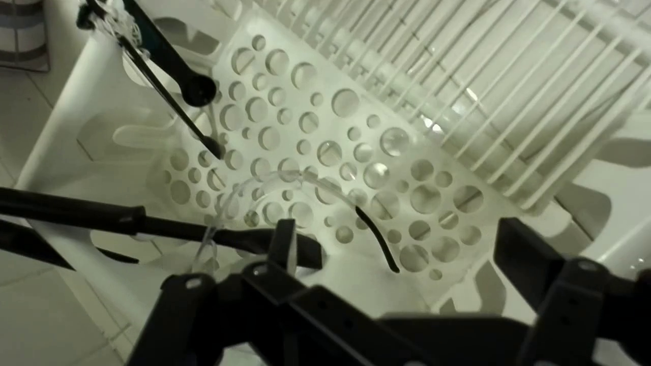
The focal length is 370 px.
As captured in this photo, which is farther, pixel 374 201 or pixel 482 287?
pixel 374 201

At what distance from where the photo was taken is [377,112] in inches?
12.27

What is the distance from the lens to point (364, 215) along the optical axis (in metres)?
0.312

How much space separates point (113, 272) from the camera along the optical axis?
0.286m

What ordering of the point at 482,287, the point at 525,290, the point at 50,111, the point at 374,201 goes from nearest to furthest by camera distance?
the point at 525,290 < the point at 482,287 < the point at 374,201 < the point at 50,111

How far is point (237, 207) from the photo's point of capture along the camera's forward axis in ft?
1.175

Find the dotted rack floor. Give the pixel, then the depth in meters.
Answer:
(326, 122), 0.326 meters

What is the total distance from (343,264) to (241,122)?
0.161 meters

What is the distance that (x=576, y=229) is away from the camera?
0.285 meters

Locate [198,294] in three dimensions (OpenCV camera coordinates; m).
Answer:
(-0.035, 0.030, 0.102)

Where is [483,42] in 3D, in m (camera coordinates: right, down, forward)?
(0.119, -0.111, 0.287)

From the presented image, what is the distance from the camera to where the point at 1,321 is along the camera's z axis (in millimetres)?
377

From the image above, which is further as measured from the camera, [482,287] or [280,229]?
[482,287]

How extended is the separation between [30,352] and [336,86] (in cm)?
40.4

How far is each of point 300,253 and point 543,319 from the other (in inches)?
9.42

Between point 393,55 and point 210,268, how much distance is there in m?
0.250

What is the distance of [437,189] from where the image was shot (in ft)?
1.007

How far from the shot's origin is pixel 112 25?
243 millimetres
